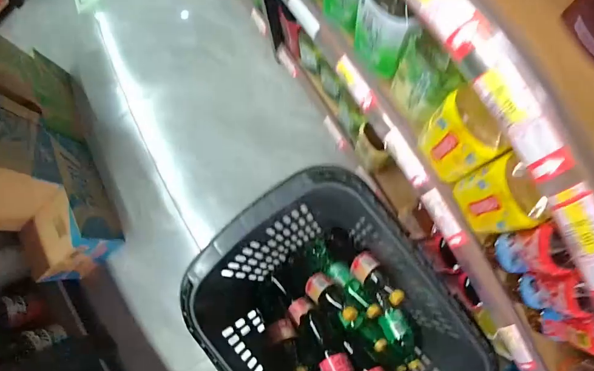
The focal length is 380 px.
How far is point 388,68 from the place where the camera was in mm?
515

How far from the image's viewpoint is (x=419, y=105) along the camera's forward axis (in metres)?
0.480

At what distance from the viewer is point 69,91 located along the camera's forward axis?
1.088m

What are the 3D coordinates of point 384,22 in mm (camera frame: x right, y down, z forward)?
(96, -202, 419)

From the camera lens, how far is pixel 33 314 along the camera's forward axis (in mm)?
897

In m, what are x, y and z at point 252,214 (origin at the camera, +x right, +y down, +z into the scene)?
(-0.074, 0.046, 0.616)

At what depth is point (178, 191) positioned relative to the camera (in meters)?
1.218

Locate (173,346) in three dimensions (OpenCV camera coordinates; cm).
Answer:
(-38.0, 44.4, 98.1)

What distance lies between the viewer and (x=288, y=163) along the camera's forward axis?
3.492 feet

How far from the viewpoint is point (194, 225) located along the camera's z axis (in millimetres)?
1096

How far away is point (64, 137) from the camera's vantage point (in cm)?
96.8

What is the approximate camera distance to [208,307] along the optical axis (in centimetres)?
61.7
